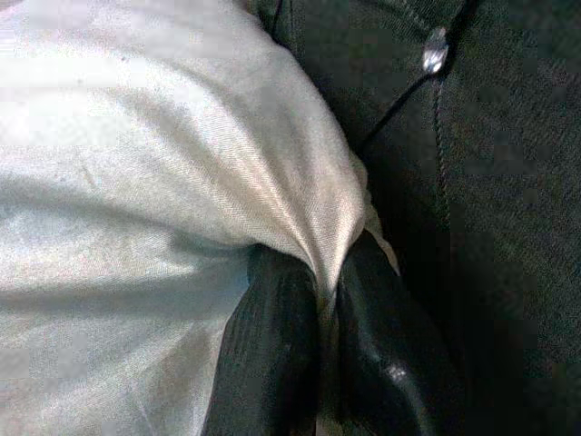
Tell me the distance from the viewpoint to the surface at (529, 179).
Approximately 11.9 centimeters.
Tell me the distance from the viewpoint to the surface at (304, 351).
Approximately 6.0 centimeters.
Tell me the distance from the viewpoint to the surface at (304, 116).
Approximately 9.8 centimeters.
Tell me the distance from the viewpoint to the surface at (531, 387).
Approximately 13.5 centimeters.
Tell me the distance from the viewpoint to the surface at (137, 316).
Approximately 8.8 centimeters.
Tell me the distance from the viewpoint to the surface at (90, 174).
Approximately 7.9 centimeters.
